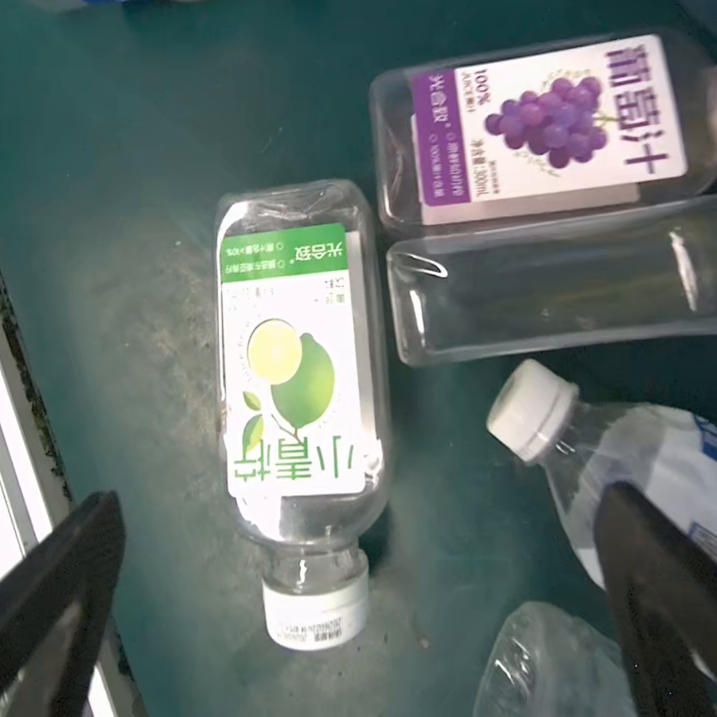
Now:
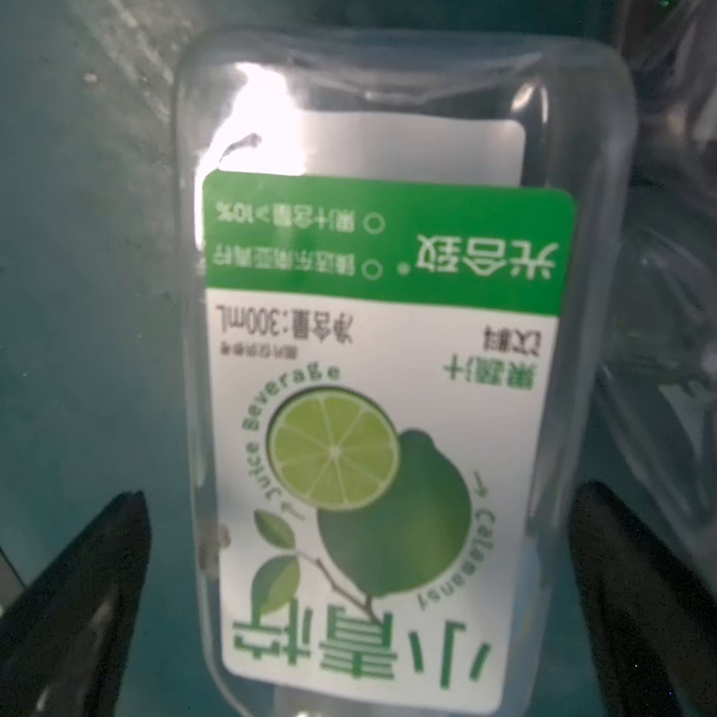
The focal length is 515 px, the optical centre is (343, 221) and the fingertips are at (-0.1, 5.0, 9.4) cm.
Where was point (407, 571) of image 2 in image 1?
[312, 410]
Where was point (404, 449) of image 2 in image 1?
[303, 343]
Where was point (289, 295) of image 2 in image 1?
[252, 281]
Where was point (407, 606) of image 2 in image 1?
[313, 431]
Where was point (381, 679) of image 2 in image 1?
[305, 478]
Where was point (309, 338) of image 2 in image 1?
[261, 298]
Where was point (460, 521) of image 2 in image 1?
[331, 377]
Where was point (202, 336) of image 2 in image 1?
[220, 306]
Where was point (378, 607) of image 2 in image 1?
[301, 434]
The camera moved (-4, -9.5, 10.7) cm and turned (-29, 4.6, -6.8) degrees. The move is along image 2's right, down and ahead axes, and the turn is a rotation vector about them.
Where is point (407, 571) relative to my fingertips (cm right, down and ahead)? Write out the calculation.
Match in image 1: (312, 410)
Lens distortion: small
With the camera's turn undone = (312, 410) rotated by (29, -4.6, 6.8) degrees = (266, 134)
Shift in y = 134 - 571 = -437 px
Pixels from centre = 134 - 221 = -87 px
Depth = (focal length * move down - pixels from centre * move ahead) / shift = (515 * (-9.5) - (-87) * 10.7) / (-437) = (-4892.5 - (-930.9)) / (-437) = -3961.6 / (-437) = 9.1 cm
Right of the camera ≈ 1.1 cm
Down from the camera ≈ 5.8 cm
Offset = (right, down, depth) - fingertips = (1.1, 5.8, 9.1) - (-0.1, 5.0, 9.4) = (1.2, 0.8, -0.3) cm
Between the fingers? yes
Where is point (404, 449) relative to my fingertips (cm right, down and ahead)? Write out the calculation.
Match in image 1: (303, 343)
Lens distortion: small
With the camera's turn undone = (303, 343) rotated by (29, -4.6, 6.8) degrees = (261, 68)
Shift in y = 68 - 449 = -381 px
Pixels from centre = 68 - 221 = -153 px
Depth = (focal length * move down - pixels from centre * move ahead) / shift = (515 * (-9.5) - (-153) * 10.7) / (-381) = (-4892.5 - (-1637.1)) / (-381) = -3255.4 / (-381) = 8.5 cm
Right of the camera ≈ 1.0 cm
Down from the camera ≈ 3.5 cm
Offset = (right, down, depth) - fingertips = (1.0, 3.5, 8.5) - (-0.1, 5.0, 9.4) = (1.1, -1.5, -0.9) cm
Between the fingers? maybe
